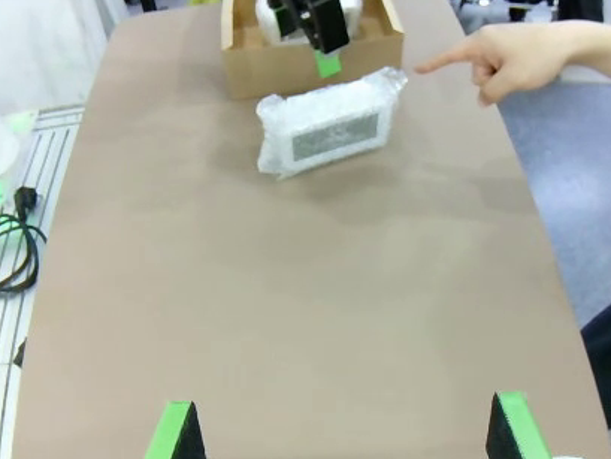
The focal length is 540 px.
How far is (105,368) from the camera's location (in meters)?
0.524

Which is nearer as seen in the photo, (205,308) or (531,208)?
(205,308)

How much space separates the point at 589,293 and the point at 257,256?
1359 mm

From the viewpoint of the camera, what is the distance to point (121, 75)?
813 millimetres

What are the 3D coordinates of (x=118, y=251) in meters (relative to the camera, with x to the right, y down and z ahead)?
(-0.218, 0.024, 0.610)

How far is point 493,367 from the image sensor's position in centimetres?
50.1

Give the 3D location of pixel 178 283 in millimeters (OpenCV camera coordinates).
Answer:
(-138, 57, 580)

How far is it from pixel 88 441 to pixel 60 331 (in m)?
0.134

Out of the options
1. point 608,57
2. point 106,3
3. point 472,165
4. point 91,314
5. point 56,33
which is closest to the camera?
point 608,57

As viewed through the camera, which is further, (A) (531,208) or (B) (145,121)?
(B) (145,121)

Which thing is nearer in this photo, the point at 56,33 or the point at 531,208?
the point at 531,208

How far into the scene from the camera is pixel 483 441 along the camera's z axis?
0.457 metres

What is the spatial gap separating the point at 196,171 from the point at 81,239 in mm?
167

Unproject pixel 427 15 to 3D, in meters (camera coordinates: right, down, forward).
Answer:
(0.205, -0.368, 0.870)

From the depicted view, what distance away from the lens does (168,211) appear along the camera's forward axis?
64.1cm

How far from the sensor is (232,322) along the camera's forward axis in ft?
1.804

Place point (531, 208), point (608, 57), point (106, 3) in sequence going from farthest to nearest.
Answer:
point (106, 3) > point (531, 208) > point (608, 57)

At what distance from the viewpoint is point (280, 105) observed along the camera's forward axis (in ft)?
2.032

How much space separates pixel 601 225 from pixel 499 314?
143.7 cm

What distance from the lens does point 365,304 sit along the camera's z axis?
1.815ft

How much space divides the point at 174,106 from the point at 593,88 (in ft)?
6.759

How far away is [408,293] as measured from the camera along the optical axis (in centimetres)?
55.7

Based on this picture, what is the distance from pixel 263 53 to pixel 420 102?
225mm
